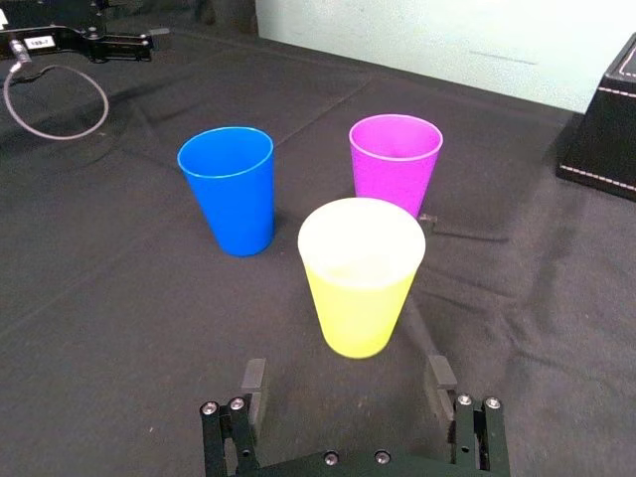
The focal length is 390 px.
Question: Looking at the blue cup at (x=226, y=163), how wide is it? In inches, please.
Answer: I'd put it at 2.1 in.

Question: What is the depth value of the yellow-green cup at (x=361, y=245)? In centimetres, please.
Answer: 22.8 cm or so.

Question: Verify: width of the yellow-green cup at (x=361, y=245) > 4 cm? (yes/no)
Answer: yes

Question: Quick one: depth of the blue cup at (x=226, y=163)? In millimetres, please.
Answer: Maybe 298 mm.

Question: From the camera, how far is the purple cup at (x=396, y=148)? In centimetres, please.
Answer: 30.4 cm, roughly.

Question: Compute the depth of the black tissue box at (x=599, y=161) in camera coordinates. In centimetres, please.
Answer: It's 33.6 cm away.

